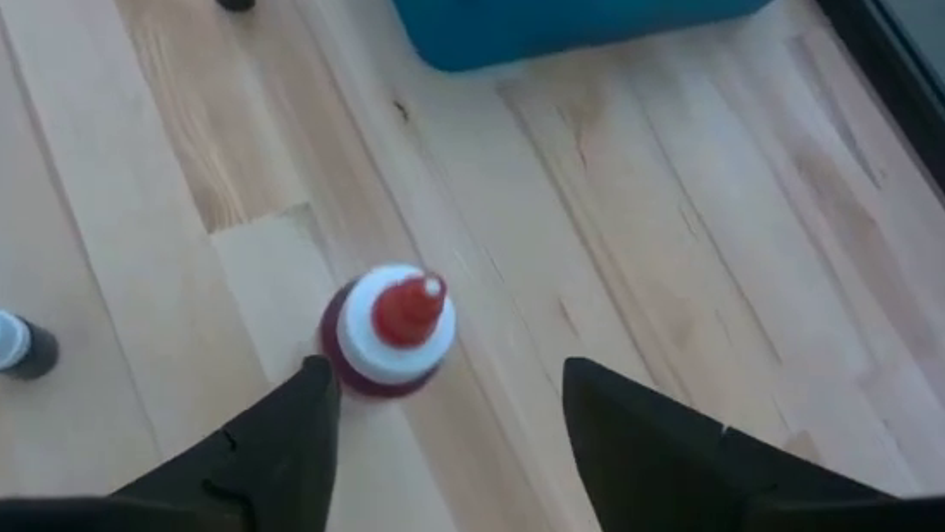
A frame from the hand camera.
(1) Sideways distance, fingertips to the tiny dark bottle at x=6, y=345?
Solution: Around 12.9 cm left.
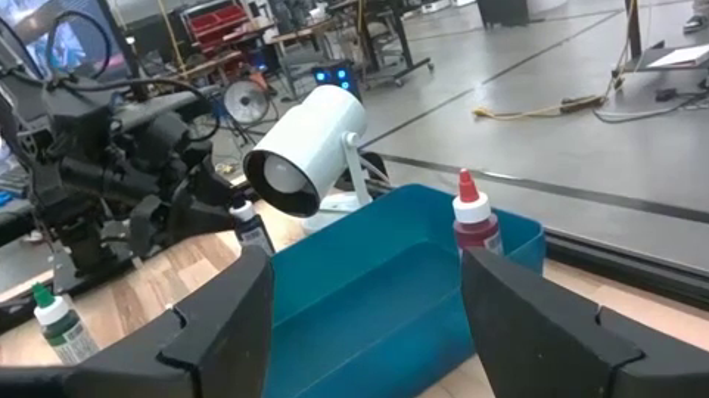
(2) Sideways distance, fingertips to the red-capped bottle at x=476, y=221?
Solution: Around 10.9 cm right.
